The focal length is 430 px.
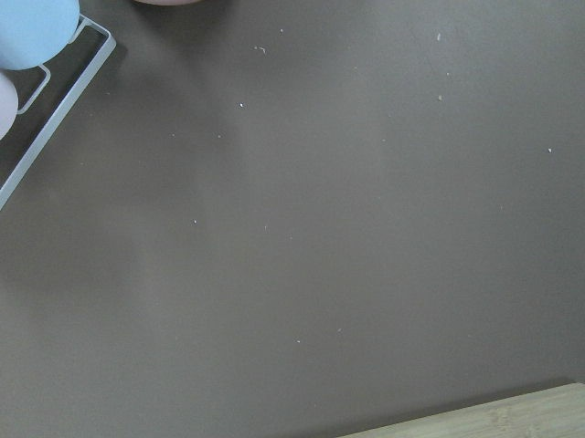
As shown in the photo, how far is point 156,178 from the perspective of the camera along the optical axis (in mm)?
366

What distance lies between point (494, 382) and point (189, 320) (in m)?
0.268

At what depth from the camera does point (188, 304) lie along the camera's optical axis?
14.05 inches

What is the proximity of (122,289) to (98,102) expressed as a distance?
6.43 inches

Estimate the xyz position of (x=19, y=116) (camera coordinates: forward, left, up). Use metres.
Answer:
(0.359, 0.232, 0.089)

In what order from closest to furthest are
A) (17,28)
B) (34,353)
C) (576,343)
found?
(17,28) → (34,353) → (576,343)

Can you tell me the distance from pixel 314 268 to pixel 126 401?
188mm

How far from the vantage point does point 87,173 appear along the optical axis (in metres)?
0.362

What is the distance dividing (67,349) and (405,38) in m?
0.403

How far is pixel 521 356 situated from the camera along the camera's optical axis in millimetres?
374

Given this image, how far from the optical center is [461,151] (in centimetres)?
38.9

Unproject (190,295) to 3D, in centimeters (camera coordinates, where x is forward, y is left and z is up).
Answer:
(35.8, 8.6, -6.2)

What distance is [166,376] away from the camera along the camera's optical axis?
34.9 centimetres

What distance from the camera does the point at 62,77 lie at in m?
0.365

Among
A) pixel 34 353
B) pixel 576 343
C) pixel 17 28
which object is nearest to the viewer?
pixel 17 28

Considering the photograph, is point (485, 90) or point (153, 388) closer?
point (153, 388)

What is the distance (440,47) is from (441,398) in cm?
31.7

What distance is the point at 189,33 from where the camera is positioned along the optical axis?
382 mm

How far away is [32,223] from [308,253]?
0.233 m

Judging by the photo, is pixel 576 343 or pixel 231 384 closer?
pixel 231 384

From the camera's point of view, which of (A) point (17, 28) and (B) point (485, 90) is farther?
(B) point (485, 90)

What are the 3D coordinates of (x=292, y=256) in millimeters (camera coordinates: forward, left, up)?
(368, 1, -31)

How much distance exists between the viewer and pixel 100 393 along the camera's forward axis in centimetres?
34.4
